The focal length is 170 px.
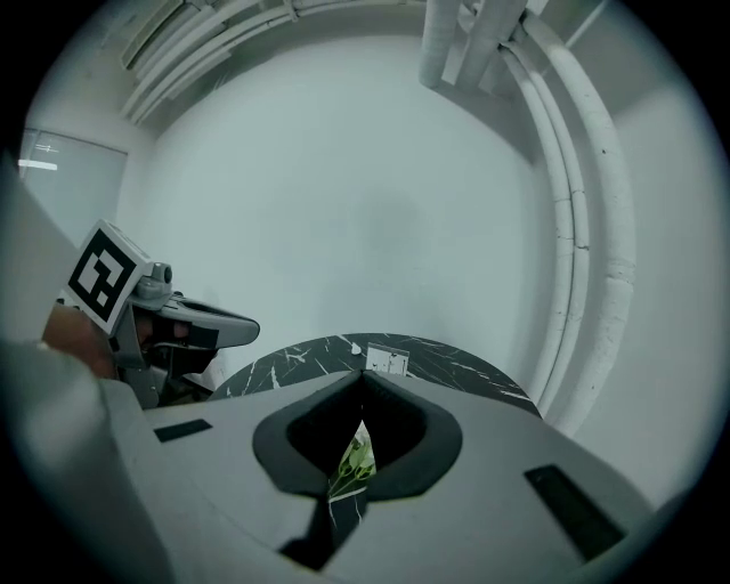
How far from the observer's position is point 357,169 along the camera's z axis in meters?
0.641

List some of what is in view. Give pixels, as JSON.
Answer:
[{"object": "flowers", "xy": [355, 455]}]

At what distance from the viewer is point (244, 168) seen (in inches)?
27.55

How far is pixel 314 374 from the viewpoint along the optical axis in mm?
451

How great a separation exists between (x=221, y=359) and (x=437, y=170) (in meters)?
1.380

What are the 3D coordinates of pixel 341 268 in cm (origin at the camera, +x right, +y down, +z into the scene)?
(-10.2, -9.2, 71.9)

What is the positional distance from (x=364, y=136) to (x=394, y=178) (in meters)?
0.254

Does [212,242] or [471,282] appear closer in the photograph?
[471,282]

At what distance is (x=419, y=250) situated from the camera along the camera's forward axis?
662mm

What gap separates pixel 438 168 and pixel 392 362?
742 mm

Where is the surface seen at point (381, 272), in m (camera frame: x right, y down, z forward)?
(0.065, -0.075, 0.698)

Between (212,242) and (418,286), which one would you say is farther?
(212,242)

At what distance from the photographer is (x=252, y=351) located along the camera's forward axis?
821mm

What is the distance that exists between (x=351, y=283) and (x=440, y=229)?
16.76 inches

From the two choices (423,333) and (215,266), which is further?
(215,266)

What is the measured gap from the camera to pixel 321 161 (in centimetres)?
65.3

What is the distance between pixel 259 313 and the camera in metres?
0.817

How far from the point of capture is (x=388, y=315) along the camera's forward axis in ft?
2.365
